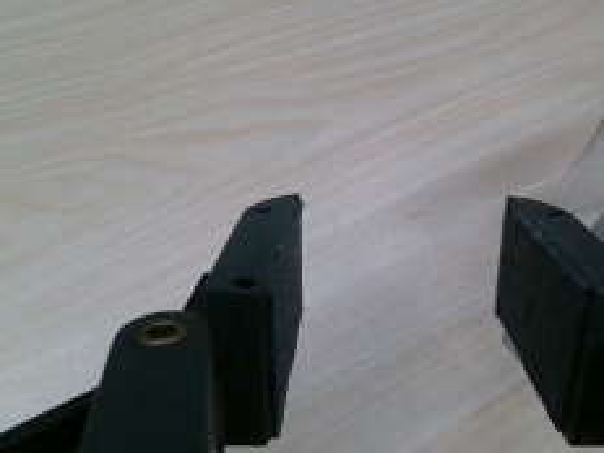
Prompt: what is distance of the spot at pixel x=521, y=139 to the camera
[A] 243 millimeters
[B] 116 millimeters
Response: A

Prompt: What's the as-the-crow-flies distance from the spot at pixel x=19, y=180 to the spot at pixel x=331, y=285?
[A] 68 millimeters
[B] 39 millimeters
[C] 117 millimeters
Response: C

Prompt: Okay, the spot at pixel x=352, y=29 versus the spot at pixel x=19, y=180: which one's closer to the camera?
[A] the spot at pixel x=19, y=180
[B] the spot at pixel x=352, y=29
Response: A

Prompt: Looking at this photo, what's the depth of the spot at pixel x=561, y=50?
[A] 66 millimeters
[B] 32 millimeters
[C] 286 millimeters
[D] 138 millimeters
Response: C

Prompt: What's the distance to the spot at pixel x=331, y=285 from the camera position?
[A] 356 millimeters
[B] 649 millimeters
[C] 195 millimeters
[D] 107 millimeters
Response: C

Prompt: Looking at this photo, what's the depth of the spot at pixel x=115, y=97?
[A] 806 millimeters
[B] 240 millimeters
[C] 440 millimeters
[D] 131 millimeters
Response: B

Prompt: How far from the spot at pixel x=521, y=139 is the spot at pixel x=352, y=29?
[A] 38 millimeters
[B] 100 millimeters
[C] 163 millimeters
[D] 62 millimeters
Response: B

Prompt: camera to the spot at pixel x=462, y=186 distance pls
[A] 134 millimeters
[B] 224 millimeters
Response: B

